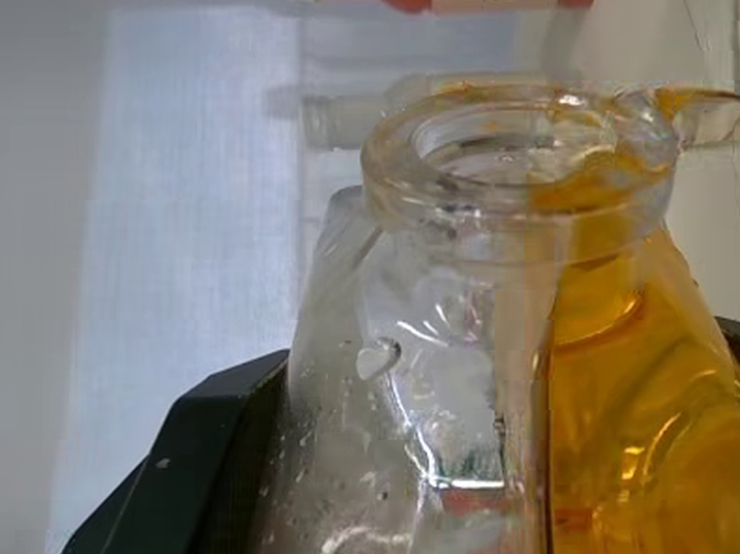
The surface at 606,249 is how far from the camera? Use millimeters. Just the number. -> 78
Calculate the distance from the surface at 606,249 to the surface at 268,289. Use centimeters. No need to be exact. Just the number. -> 70
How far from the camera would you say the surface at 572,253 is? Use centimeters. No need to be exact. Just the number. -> 8
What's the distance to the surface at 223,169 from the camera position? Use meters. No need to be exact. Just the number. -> 0.79
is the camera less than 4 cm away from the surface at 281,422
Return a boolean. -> False
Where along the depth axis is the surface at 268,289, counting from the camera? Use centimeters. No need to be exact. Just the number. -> 77
